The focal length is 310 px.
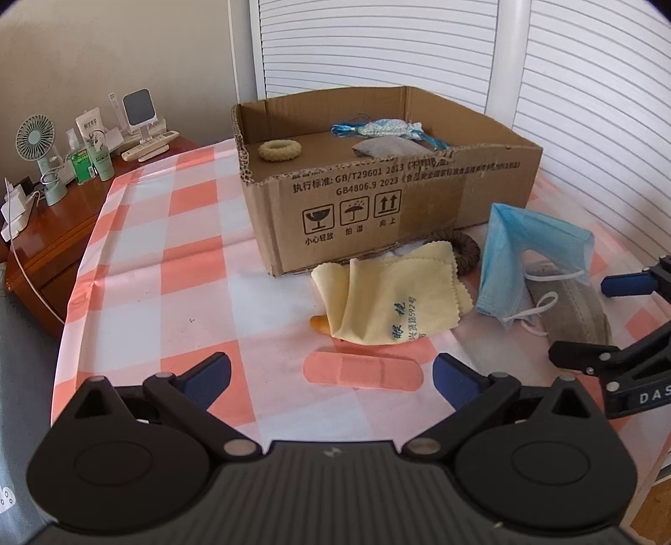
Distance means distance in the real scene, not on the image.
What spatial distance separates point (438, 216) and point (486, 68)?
393 millimetres

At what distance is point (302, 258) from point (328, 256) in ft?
0.061

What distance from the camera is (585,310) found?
0.549ft

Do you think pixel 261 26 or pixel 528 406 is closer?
pixel 528 406

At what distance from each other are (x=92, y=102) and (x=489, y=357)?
989mm

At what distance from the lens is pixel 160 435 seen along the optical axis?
5.8 centimetres

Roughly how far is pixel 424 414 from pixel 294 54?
2.893ft

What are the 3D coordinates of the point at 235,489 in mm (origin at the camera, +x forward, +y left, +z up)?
(46, 18, -38)

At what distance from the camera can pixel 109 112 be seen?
1.989ft

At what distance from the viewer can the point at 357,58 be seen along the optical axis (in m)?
0.564

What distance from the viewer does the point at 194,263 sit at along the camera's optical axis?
238 mm

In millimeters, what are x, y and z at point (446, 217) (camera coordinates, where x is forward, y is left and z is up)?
(234, -92, 51)

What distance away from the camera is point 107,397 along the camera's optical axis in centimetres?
6.9

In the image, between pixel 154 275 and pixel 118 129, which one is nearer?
pixel 154 275

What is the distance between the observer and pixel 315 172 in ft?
0.559

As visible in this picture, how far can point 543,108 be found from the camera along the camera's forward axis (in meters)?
0.333

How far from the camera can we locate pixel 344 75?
2.031ft

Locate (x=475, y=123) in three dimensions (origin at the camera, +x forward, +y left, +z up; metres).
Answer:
(0.289, -0.161, 0.178)

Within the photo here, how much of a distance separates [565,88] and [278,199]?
447 mm

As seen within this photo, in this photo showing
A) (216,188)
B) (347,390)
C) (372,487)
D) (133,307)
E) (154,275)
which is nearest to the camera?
(372,487)

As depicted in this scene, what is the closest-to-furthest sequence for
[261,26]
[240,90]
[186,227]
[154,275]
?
1. [154,275]
2. [186,227]
3. [261,26]
4. [240,90]

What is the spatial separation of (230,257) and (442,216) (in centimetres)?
17.1
